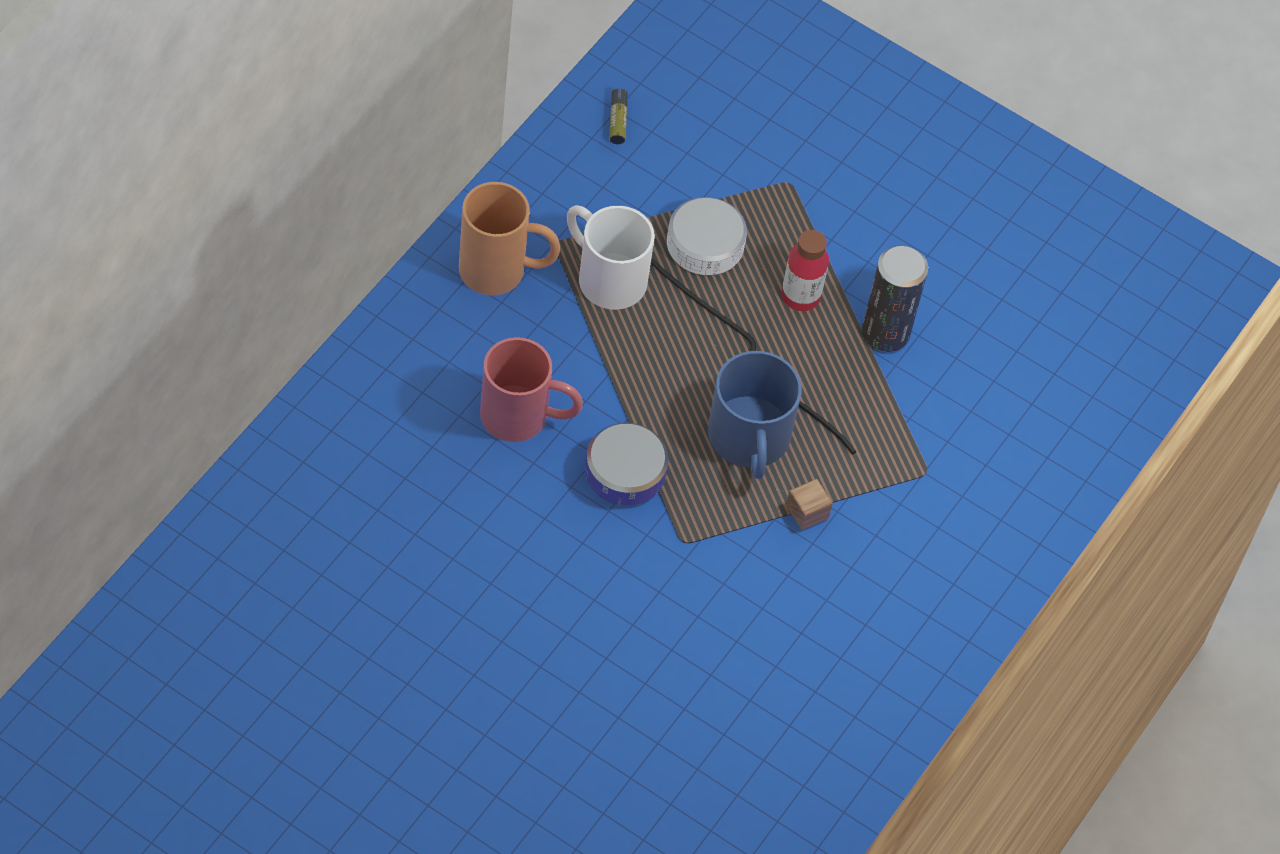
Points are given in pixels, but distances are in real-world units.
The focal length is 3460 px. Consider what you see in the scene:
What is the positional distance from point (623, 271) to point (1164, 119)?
4.931 feet

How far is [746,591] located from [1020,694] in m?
0.614

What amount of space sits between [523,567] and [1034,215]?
0.733 meters

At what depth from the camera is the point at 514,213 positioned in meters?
3.693

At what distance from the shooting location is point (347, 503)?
3.569 meters

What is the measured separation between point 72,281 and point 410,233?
89.4cm

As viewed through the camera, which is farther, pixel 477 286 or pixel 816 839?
pixel 477 286

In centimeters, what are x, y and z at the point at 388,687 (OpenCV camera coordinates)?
(-25.2, 26.1, 346.2)

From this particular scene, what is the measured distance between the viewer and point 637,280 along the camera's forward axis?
3686mm

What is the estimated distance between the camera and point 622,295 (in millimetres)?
3698

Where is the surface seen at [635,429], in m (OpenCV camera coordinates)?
(-0.005, 0.003, 3.601)

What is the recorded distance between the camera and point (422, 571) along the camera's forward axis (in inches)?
139.15

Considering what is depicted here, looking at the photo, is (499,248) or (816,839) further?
(499,248)

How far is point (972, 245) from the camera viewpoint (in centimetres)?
380.6

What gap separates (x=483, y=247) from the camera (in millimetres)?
3646

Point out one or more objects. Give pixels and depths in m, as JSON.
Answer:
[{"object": "block", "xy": [809, 504], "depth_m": 3.573}]

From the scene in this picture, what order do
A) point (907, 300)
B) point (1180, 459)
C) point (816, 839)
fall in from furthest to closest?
1. point (907, 300)
2. point (816, 839)
3. point (1180, 459)

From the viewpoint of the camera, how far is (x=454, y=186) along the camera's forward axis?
4553mm
